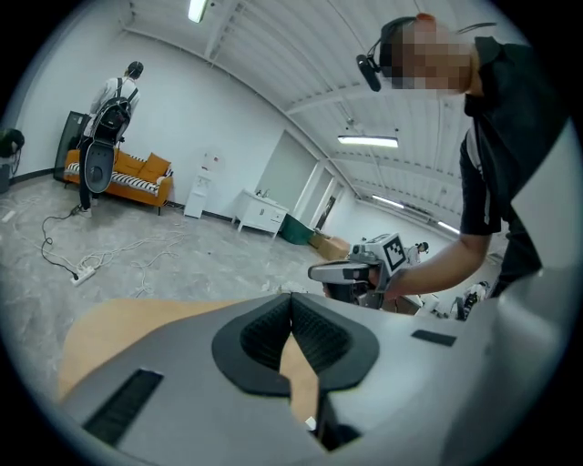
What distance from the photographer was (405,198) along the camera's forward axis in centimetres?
359.3

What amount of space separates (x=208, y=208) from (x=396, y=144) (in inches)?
144.21

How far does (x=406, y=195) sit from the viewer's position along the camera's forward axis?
3576mm

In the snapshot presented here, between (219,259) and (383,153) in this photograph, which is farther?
(383,153)

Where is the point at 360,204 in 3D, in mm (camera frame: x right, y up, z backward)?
(2897, 960, -5224)

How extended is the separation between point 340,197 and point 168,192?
5.26 m

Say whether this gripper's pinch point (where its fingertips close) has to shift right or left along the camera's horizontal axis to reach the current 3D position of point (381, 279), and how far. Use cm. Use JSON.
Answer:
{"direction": "right", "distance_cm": 15.5}

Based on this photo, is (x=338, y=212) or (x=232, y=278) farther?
(x=338, y=212)

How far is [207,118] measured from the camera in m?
1.87

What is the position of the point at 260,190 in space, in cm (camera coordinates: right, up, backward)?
(-67.8, 88.6, -318.4)

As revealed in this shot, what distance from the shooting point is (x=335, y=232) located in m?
5.52

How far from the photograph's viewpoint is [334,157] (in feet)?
12.16

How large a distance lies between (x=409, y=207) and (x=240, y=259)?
535.8 centimetres

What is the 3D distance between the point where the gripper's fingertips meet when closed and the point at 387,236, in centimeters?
21.7

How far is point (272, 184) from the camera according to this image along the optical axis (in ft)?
11.03

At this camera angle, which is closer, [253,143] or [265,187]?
[253,143]

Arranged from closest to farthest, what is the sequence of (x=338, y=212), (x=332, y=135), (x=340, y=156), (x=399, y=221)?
(x=332, y=135) < (x=340, y=156) < (x=399, y=221) < (x=338, y=212)

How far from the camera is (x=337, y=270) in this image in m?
0.23

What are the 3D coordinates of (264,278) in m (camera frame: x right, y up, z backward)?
(-0.302, -0.626, -1.602)

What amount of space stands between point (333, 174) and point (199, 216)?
4.19m

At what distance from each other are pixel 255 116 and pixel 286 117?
2.619 ft

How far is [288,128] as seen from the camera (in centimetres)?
290.4

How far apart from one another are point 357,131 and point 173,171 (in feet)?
11.15

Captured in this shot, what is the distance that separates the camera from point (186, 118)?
1.66 metres

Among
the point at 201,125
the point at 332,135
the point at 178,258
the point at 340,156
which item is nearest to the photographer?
the point at 178,258

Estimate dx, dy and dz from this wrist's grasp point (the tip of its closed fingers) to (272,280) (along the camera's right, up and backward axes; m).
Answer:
(-0.216, -0.613, -1.538)

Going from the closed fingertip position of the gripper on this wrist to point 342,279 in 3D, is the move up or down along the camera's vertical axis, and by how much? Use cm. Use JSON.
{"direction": "down", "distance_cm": 3.8}
